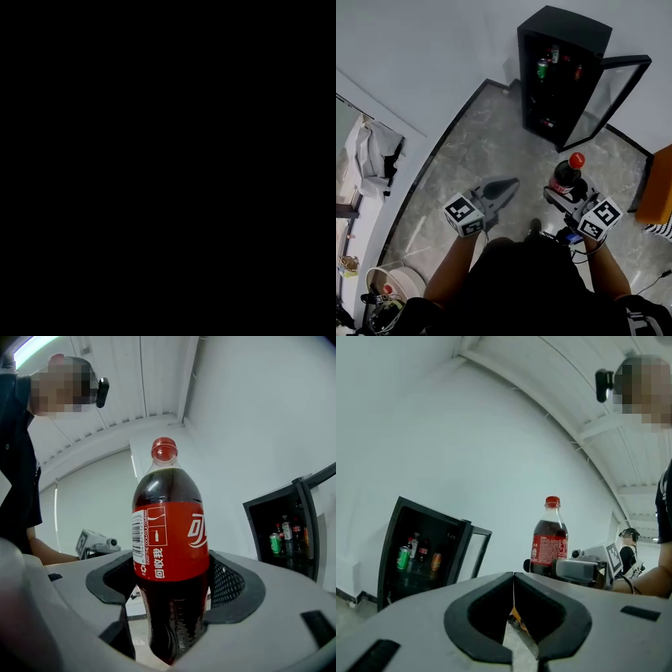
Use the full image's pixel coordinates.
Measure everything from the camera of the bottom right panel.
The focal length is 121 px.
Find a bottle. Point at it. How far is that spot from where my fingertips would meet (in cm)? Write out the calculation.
Where the fingertips would meet: at (518, 571), depth ≈ 11.0 cm
Bottle: at (549, 540), depth ≈ 17.7 cm
Ahead = object depth - fingertip depth = 17.7 - 11.0 = 6.7 cm
Right of the fingertips ≈ 5.2 cm
Down from the fingertips ≈ -1.7 cm
Total distance = √(ahead² + right² + down²) = √(6.7² + 5.2² + (-1.7)²) = 8.6 cm
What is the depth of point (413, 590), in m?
0.598
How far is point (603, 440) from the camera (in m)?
1.434
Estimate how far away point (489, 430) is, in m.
1.018
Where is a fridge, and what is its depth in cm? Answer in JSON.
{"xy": [416, 559], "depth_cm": 67.6}
